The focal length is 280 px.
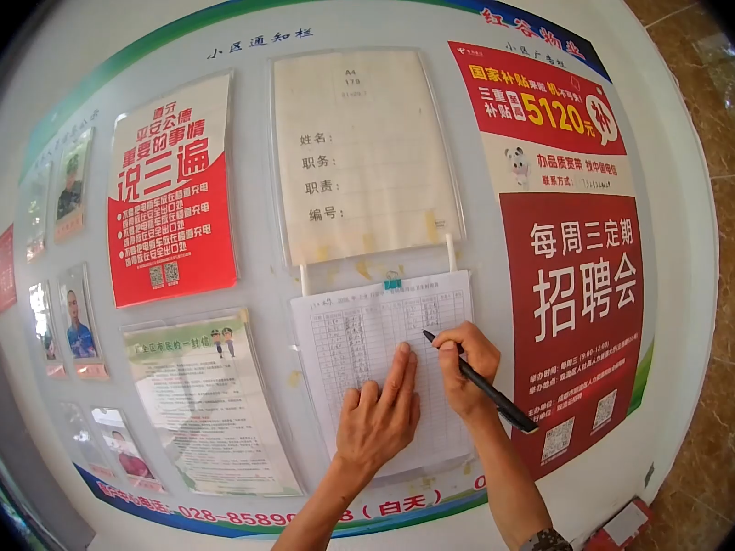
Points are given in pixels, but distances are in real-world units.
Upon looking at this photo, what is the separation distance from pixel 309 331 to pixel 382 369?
0.10 meters

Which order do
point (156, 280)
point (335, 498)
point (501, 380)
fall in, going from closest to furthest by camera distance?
1. point (335, 498)
2. point (156, 280)
3. point (501, 380)

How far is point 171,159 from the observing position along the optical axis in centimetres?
27.5

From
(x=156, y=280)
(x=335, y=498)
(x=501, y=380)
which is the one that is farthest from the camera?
(x=501, y=380)

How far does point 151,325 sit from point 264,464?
0.25 metres

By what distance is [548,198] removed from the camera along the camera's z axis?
0.35 metres

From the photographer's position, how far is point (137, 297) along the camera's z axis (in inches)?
11.02

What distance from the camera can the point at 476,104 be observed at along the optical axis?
0.33 meters

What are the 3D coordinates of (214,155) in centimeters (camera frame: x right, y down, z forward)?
(-18.6, -14.8, 28.4)

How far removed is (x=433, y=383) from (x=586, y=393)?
33.5 centimetres

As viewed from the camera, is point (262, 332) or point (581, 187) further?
point (581, 187)

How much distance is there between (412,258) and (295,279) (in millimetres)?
137

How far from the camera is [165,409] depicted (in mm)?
288

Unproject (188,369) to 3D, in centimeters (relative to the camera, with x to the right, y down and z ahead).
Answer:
(-23.1, 11.8, 29.5)

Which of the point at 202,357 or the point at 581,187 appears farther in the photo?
the point at 581,187

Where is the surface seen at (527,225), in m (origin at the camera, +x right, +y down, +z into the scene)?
(0.224, -0.072, 0.345)

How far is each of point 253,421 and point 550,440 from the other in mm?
501

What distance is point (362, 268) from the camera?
1.061ft

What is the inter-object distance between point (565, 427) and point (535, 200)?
0.41 metres

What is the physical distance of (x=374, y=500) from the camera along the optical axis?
34.0 centimetres

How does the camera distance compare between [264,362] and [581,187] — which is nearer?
[264,362]

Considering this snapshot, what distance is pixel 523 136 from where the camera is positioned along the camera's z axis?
1.110 feet

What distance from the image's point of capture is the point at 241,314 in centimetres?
30.1
